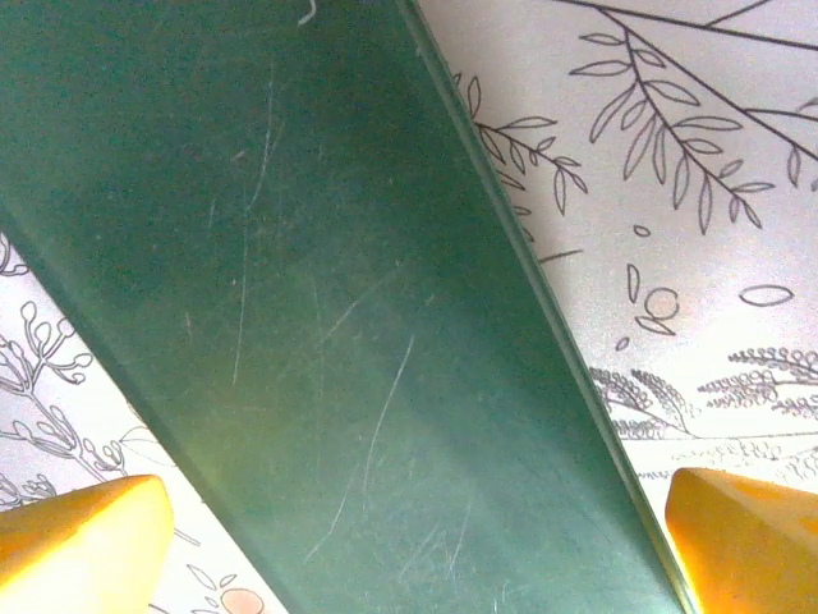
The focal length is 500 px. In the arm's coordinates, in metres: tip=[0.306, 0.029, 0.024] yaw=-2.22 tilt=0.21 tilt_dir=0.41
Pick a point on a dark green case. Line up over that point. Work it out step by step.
Dark green case: pixel (345, 320)
Where the gripper would land: (427, 462)
Error right in the picture: about -0.015 m
Error up in the picture: about 0.031 m
Picture right, in the arm's axes = (cos(yaw), sin(yaw)) = (cos(-2.22), sin(-2.22)) = (-0.605, -0.797)
Picture up, in the arm's axes = (-sin(yaw), cos(yaw)) = (0.797, -0.605)
Move = error right * picture right + error up * picture up = -0.015 * (-0.605, -0.797) + 0.031 * (0.797, -0.605) = (0.034, -0.007) m
Target = tip + move = (0.306, 0.029) + (0.034, -0.007) = (0.340, 0.022) m
Length of the move = sqrt(0.034^2 + (-0.007)^2) = 0.035 m
Lined up already (within 0.02 m)? 0.035 >= 0.02, so no
